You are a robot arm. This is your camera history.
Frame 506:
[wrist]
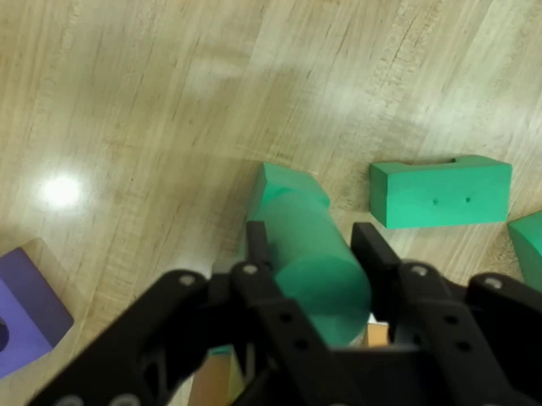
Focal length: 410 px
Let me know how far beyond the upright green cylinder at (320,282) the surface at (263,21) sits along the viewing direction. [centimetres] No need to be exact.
14 centimeters
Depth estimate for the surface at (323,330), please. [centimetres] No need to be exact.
15 centimeters
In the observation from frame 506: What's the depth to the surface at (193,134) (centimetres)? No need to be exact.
29 centimeters
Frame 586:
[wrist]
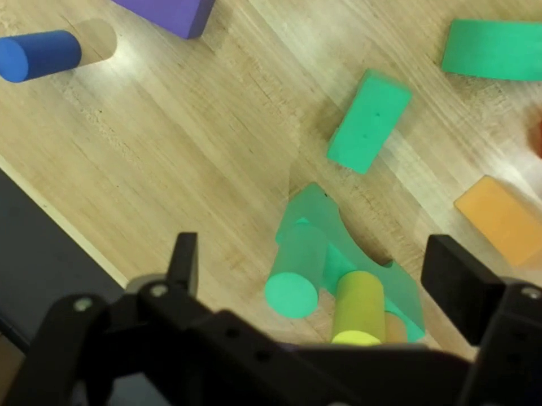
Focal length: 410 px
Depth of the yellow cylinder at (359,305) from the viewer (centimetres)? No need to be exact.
33 centimeters
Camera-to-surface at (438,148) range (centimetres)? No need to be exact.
38 centimeters
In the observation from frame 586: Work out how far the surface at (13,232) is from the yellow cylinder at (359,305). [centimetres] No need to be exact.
204 centimeters
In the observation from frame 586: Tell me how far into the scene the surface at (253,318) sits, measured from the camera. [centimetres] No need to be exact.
51 centimeters
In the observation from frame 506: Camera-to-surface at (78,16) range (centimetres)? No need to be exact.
27 centimeters
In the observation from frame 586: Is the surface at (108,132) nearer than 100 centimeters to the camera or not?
yes
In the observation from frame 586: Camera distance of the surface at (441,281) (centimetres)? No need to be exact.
15 centimeters
